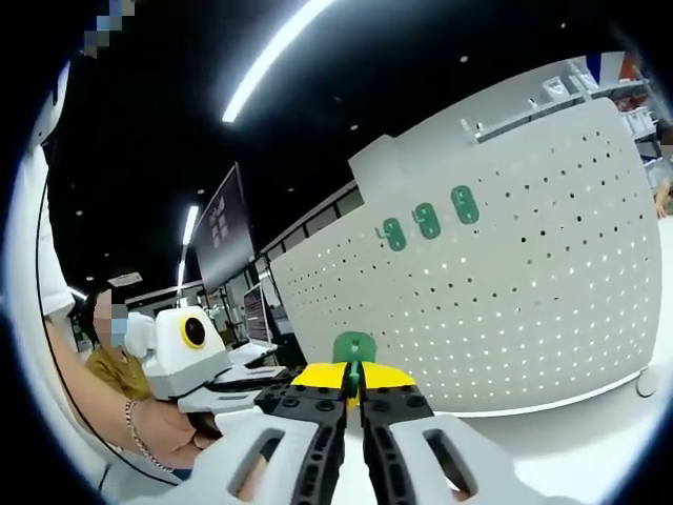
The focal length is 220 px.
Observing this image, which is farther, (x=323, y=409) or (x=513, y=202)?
(x=513, y=202)

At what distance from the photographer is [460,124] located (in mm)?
2129

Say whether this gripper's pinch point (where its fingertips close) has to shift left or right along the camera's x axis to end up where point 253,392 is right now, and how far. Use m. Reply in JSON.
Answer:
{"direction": "left", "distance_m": 0.073}

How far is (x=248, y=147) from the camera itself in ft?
7.285

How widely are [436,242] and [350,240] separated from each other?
137 millimetres

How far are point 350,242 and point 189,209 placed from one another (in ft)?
10.945

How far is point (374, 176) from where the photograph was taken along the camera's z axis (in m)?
2.819

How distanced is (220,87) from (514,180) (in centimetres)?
213.3

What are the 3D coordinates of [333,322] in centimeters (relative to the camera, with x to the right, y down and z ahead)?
(-2.8, 12.1, 40.8)

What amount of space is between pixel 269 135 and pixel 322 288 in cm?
245.8

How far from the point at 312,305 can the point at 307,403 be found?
15.11 inches

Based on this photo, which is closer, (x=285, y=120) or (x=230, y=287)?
(x=285, y=120)

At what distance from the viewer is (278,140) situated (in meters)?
2.305

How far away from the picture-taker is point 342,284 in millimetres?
374

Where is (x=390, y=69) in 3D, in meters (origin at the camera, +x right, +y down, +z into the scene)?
(0.429, -1.922, 1.632)

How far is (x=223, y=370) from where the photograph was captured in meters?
0.154

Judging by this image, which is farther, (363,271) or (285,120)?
(285,120)

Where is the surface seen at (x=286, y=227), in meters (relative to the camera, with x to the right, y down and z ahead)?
(-1.403, -0.695, 4.880)

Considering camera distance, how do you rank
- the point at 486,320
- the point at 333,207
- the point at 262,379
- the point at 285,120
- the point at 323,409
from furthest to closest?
the point at 333,207, the point at 285,120, the point at 486,320, the point at 262,379, the point at 323,409

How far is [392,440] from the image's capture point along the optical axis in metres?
0.045

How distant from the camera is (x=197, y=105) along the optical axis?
4.149 ft

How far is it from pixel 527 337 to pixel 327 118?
2.689 meters

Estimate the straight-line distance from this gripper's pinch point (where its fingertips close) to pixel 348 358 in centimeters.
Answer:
1.3

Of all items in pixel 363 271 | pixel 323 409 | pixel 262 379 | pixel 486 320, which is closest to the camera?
pixel 323 409

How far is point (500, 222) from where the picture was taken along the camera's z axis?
20.2 cm

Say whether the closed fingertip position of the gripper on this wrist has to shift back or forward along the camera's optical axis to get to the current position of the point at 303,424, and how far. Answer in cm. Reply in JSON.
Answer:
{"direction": "back", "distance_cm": 7.6}

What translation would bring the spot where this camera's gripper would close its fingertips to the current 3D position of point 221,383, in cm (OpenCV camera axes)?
(-11.3, 4.5, 0.9)
